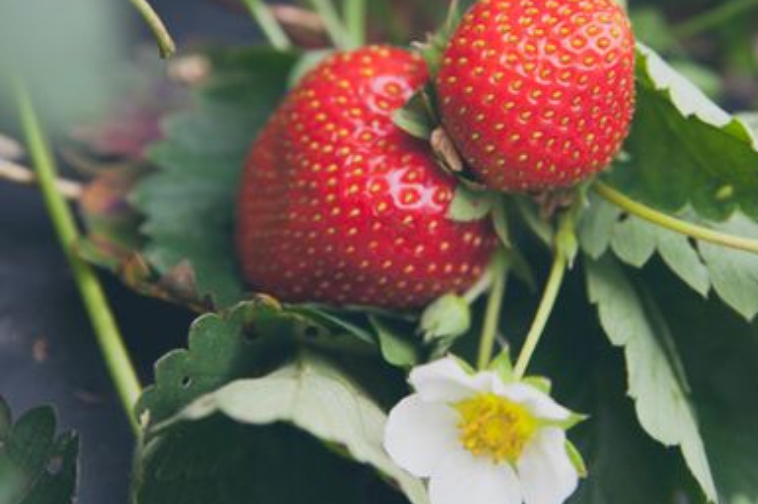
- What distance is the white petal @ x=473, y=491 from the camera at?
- roughly 29 cm
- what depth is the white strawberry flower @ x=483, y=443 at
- roughly 29 cm
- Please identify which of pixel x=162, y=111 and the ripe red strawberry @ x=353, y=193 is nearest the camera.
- the ripe red strawberry @ x=353, y=193
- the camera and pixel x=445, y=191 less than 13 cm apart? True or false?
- false
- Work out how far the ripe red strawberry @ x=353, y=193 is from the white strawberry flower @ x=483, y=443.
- roughly 4 cm
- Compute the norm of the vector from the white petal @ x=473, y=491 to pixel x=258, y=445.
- roughly 3 cm
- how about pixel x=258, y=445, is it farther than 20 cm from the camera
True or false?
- true
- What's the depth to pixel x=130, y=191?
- roughly 34 cm
